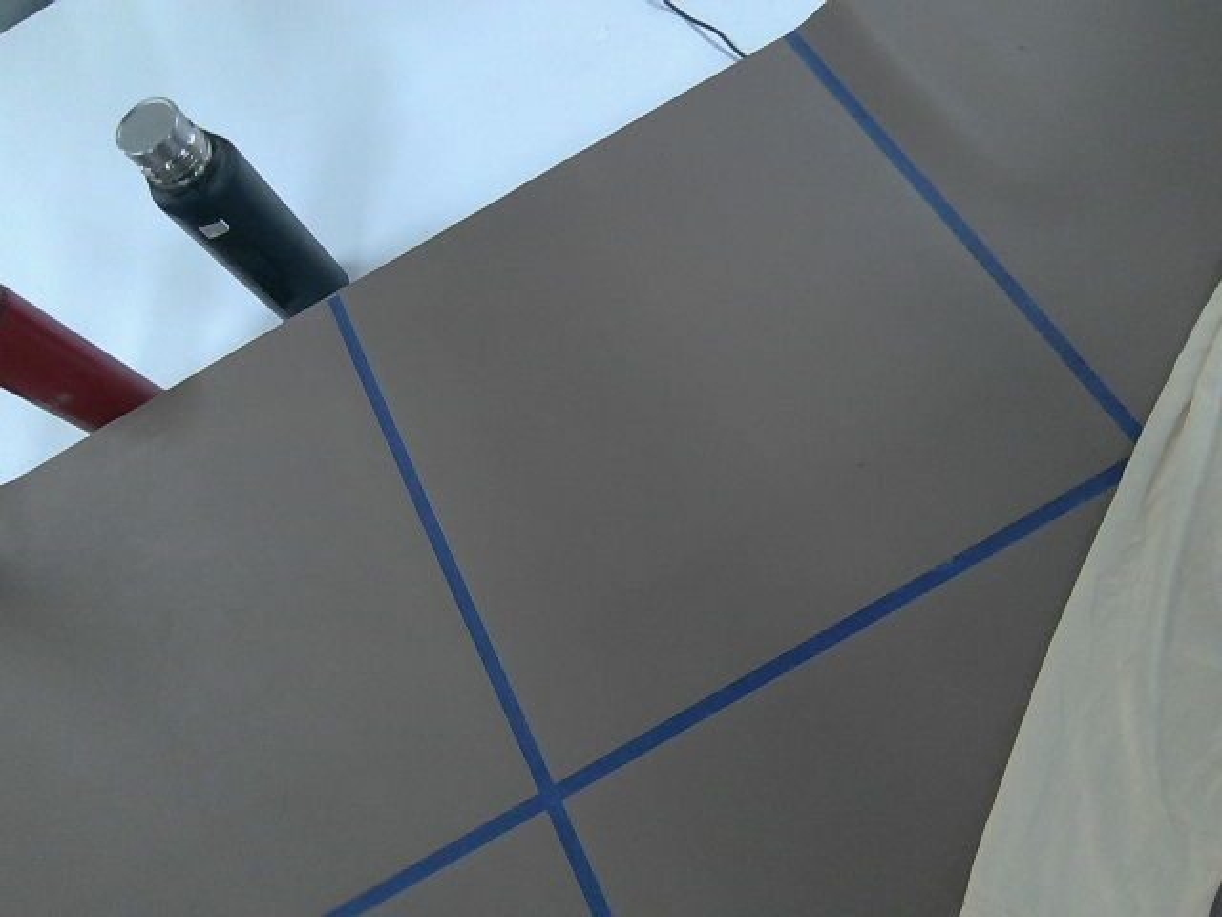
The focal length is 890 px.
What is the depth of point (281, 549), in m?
0.609
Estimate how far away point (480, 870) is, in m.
0.508
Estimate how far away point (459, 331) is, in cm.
64.2
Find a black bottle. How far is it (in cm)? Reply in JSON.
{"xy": [201, 180], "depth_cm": 61.0}
